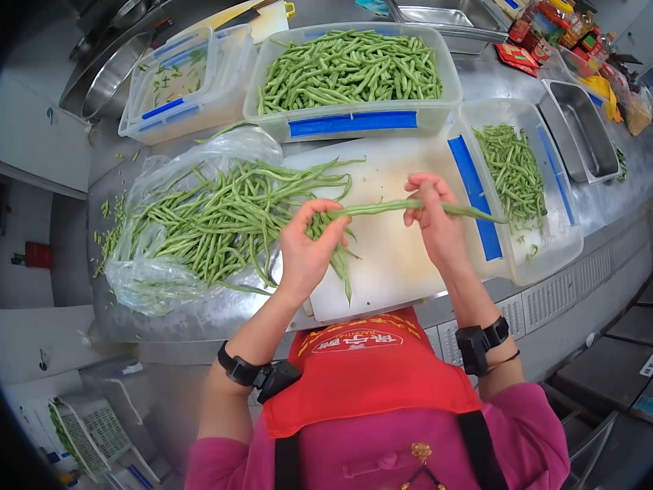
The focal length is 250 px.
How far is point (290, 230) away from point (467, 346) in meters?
0.265

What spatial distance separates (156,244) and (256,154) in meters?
0.345

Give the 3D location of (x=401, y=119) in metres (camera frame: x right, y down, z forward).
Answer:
(0.131, -0.225, 0.393)

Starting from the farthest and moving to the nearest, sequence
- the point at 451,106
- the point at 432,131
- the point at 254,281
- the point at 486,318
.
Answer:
the point at 254,281
the point at 432,131
the point at 451,106
the point at 486,318

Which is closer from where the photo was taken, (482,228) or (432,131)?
(482,228)

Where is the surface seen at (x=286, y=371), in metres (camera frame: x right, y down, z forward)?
(-0.055, 0.165, 0.295)

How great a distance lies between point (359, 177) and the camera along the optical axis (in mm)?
493

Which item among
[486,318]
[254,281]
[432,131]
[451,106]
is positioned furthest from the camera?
[254,281]

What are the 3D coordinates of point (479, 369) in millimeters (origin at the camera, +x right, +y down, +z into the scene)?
(205, 176, 267)

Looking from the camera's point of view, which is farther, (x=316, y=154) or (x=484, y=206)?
(x=316, y=154)

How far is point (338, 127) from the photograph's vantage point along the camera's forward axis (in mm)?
426

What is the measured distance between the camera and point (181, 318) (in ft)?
1.793

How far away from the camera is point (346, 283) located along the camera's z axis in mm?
461

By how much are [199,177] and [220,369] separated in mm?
463

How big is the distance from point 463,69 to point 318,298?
2.406ft

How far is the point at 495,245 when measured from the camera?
363mm

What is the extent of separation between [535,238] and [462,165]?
27.5 cm

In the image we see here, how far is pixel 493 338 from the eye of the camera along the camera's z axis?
279 millimetres

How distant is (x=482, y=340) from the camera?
0.274 metres

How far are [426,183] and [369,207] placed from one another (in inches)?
3.02

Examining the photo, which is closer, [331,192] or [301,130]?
[301,130]

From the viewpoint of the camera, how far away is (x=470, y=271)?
11.02 inches

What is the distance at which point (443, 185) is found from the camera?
28.4 centimetres
